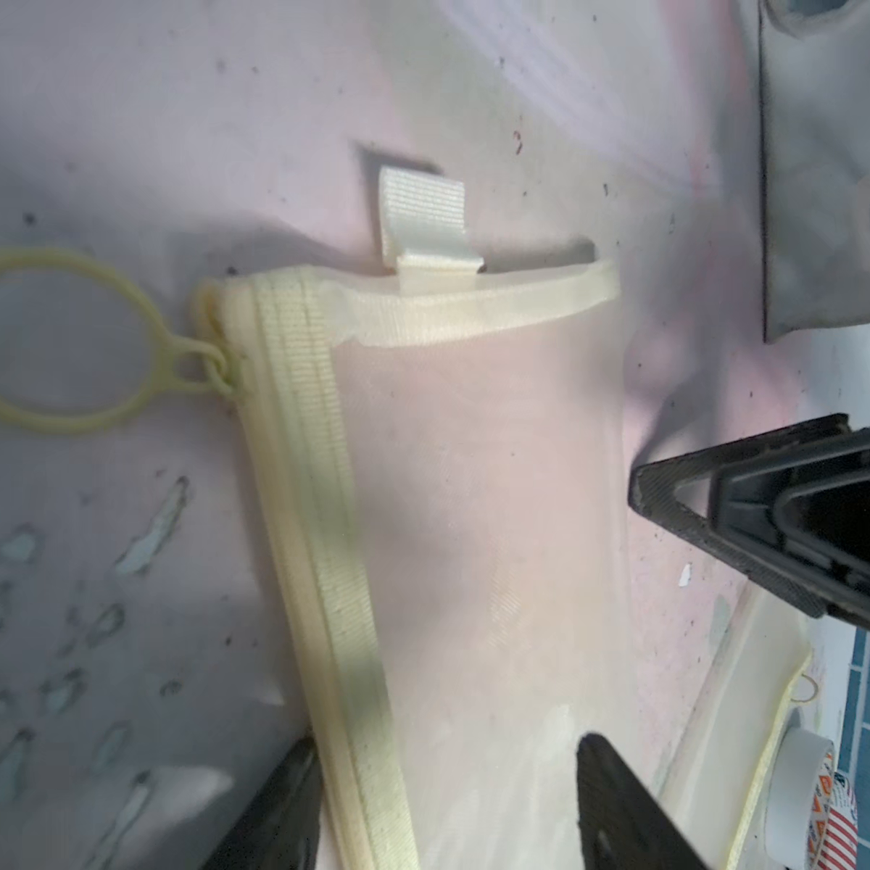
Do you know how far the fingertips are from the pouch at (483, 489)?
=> 5.3 cm from the fingertips.
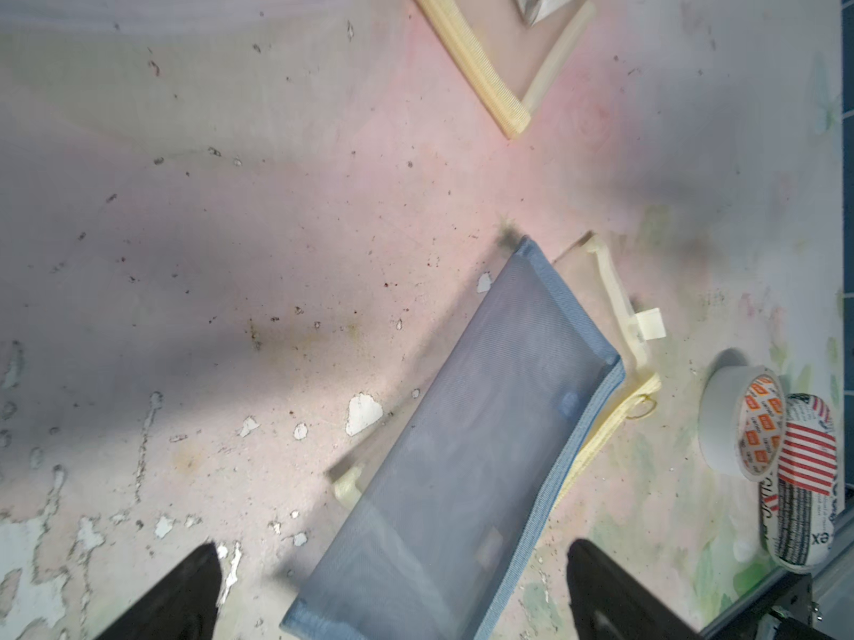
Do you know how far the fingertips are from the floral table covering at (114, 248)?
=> 14.6 cm from the fingertips.
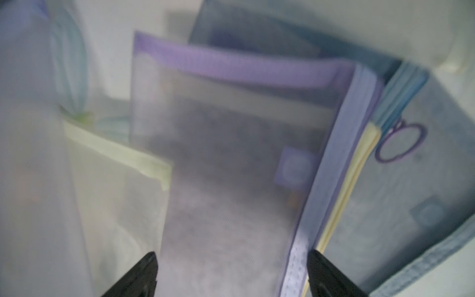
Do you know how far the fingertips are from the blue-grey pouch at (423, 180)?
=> 13.3 cm from the fingertips.
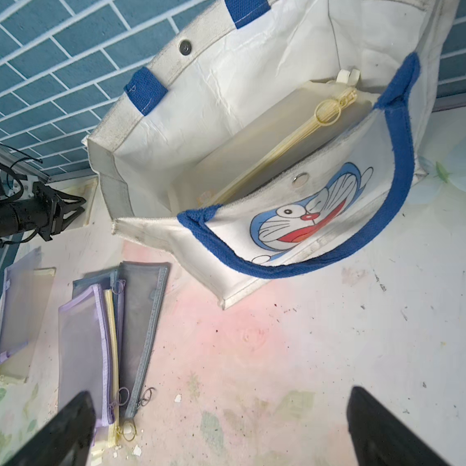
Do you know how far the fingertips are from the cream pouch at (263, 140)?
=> 29.6 cm from the fingertips.
